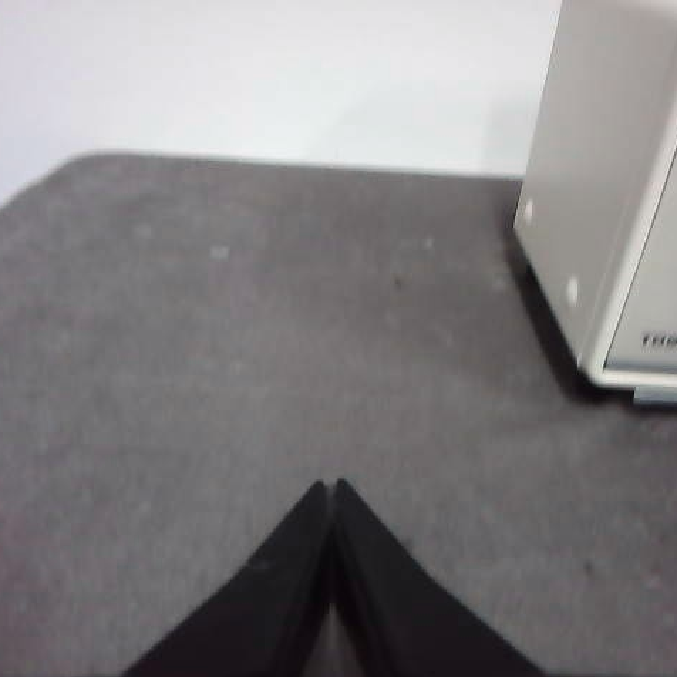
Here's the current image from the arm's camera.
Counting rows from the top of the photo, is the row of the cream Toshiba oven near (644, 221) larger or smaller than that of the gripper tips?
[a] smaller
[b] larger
a
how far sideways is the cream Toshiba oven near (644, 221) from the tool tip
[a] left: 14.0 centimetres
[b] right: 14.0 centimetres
b
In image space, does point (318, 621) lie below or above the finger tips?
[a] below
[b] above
a
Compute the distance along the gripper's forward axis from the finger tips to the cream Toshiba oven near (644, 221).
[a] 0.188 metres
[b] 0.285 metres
a
